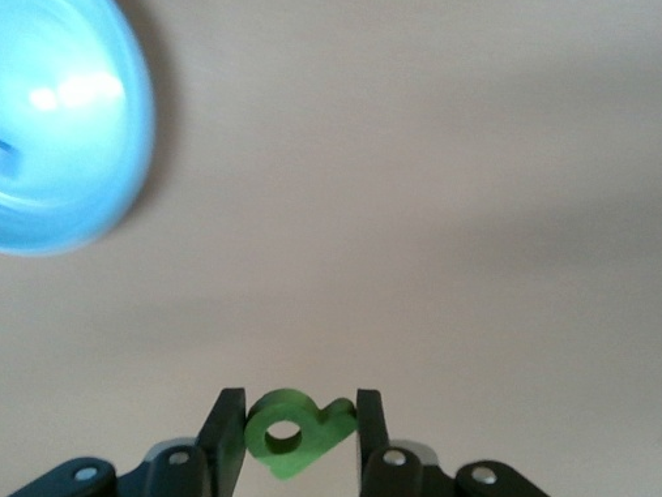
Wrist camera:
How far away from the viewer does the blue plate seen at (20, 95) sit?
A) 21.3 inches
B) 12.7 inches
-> B)
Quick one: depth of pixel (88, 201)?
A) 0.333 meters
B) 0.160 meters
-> A)
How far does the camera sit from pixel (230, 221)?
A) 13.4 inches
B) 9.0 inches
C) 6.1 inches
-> A)
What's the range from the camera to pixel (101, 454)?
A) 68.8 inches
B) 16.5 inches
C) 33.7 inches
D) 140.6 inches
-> B)
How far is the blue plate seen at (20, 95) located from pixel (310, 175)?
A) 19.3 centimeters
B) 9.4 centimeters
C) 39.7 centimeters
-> A)
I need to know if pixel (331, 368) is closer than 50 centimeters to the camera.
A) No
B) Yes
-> B)
